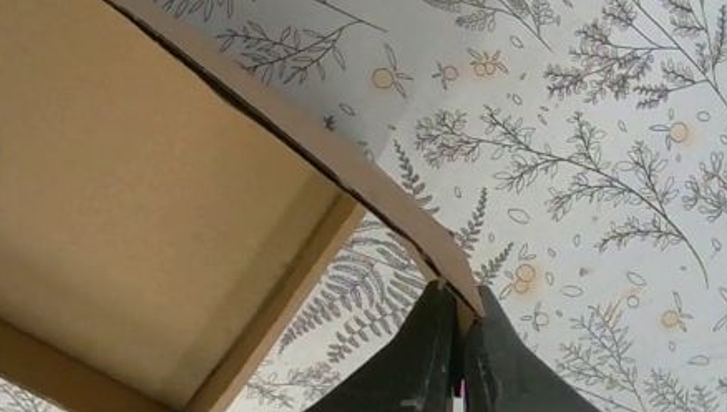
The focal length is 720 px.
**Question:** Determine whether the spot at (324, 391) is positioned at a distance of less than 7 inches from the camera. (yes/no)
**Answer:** No.

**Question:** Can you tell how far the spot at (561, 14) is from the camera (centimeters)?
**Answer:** 29.2 centimeters.

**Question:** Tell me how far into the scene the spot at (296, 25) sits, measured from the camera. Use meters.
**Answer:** 0.285 meters.

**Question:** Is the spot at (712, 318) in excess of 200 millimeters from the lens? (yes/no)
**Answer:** Yes.

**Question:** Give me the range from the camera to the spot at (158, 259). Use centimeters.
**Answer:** 29.3 centimeters.

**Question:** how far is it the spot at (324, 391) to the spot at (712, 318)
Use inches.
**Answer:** 7.4 inches.

